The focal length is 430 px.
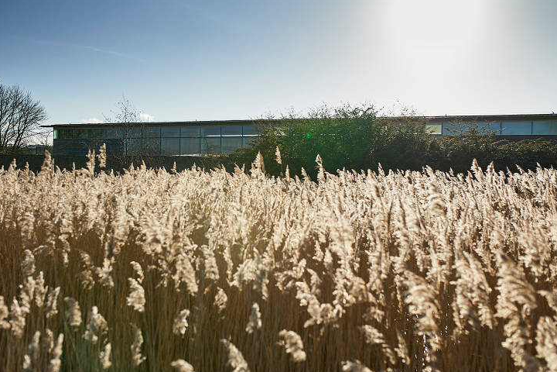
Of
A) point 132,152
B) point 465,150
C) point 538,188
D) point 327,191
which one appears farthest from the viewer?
point 132,152

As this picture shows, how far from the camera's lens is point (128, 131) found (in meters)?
22.0

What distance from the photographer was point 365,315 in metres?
1.65

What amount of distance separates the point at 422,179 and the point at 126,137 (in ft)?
61.0

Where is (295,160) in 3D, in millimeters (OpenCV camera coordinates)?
(556, -835, 13819)

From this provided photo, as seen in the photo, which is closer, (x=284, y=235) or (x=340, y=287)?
(x=340, y=287)

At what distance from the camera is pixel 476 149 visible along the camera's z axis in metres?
13.5

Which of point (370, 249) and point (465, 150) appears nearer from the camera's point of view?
point (370, 249)

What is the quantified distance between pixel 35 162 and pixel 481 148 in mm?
19135

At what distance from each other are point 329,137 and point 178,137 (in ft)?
76.9

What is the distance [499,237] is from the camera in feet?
6.80

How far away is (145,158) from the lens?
17880 mm

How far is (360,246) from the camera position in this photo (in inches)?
121

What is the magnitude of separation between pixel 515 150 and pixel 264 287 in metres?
14.0

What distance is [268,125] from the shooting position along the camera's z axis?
16.1 meters

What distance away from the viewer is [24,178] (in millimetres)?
6008

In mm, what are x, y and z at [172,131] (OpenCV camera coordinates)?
(-8657, -4440, 34795)

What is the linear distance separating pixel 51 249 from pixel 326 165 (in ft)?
37.3

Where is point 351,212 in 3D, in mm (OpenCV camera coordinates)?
(536, 195, 3173)

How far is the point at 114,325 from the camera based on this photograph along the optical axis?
2.48 meters

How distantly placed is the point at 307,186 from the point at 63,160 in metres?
19.0

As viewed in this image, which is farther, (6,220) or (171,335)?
(6,220)

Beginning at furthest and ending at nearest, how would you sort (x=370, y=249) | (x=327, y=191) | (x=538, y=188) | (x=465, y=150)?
(x=465, y=150) > (x=538, y=188) > (x=327, y=191) > (x=370, y=249)
